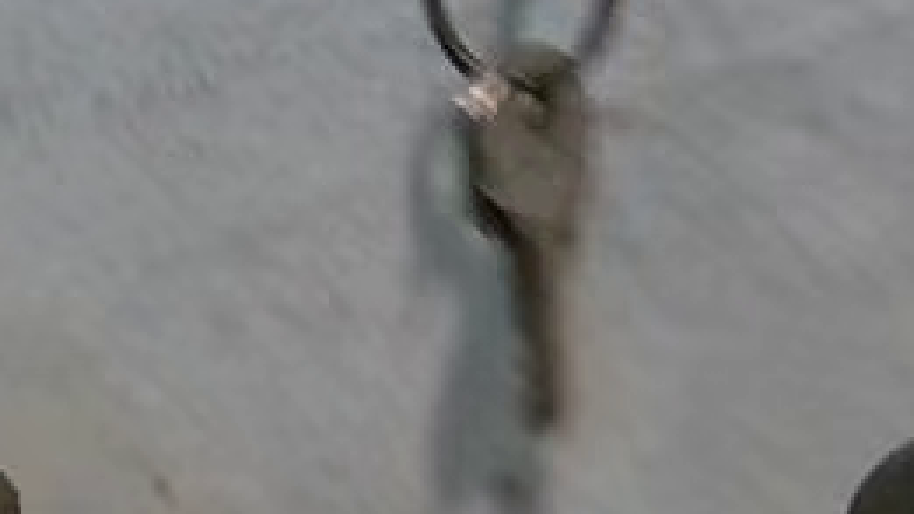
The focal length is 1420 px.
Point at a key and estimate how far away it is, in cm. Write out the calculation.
Position in the image: (527, 113)
Endpoints: (517, 50), (563, 415)
Apparent size = sqrt((563 - 517)**2 + (415 - 50)**2) = 368 px
Real size ~ 5.0 cm
Depth = focal length * real size / apparent size = 1420 * 5.0 / 368 = 19.3 cm
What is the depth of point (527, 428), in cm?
20.3
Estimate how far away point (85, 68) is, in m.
0.227
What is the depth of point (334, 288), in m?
0.214
